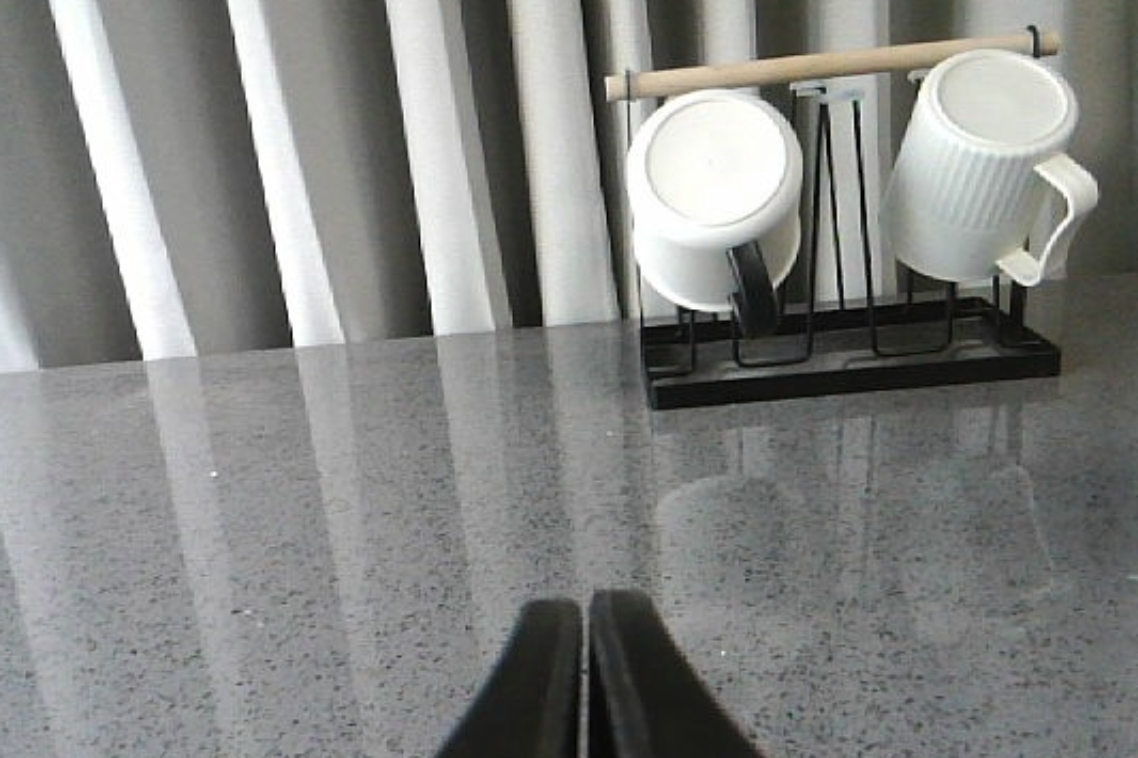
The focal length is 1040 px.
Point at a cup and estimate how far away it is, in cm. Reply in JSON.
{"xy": [993, 120], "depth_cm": 52.1}
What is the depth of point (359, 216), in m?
0.778
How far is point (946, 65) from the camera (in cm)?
53.9
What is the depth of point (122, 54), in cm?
71.3
